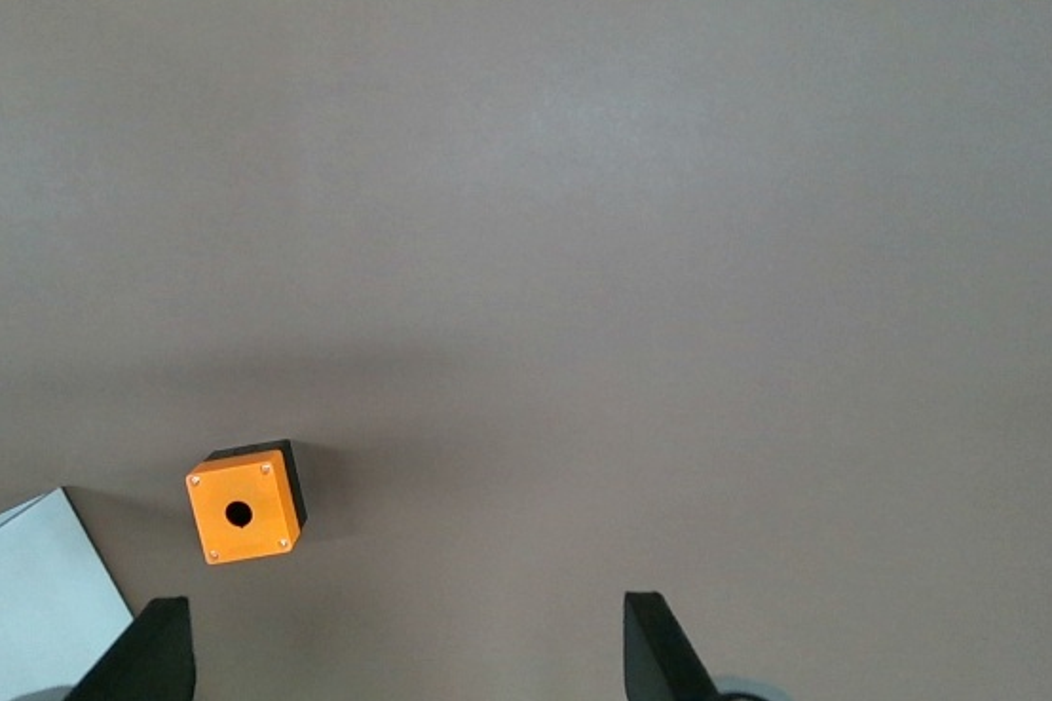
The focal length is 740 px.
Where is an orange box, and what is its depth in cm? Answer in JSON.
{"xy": [247, 502], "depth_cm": 58.6}
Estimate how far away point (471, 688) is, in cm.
68.1
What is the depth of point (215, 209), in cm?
61.3
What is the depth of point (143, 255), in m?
0.62
